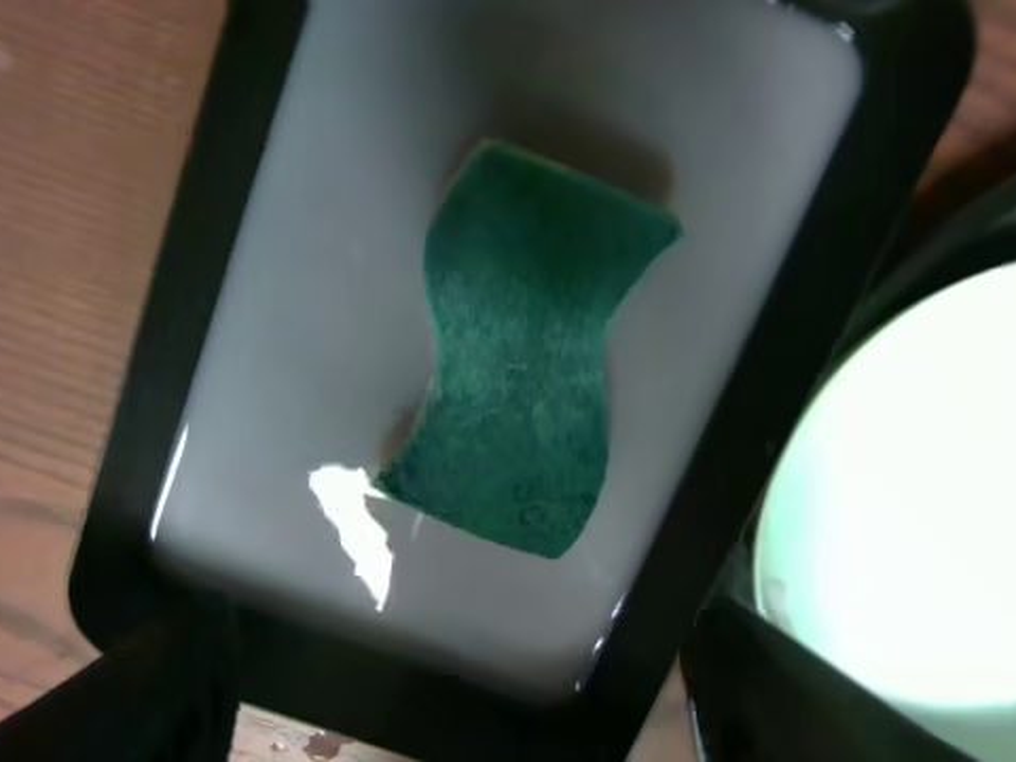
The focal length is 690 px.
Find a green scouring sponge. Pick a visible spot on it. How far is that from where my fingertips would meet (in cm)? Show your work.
Where the fingertips would meet: at (457, 625), depth: about 9.5 cm
Green scouring sponge: at (547, 242), depth: about 19.7 cm
Ahead = object depth - fingertip depth = 19.7 - 9.5 = 10.2 cm
Right of the fingertips: about 2.5 cm
Down from the fingertips: about -7.4 cm
Straight-line distance = sqrt(ahead^2 + right^2 + down^2) = sqrt(10.2^2 + 2.5^2 + (-7.4)^2) = 12.8 cm
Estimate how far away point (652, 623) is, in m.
0.240
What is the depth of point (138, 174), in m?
0.223
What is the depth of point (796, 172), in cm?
22.1
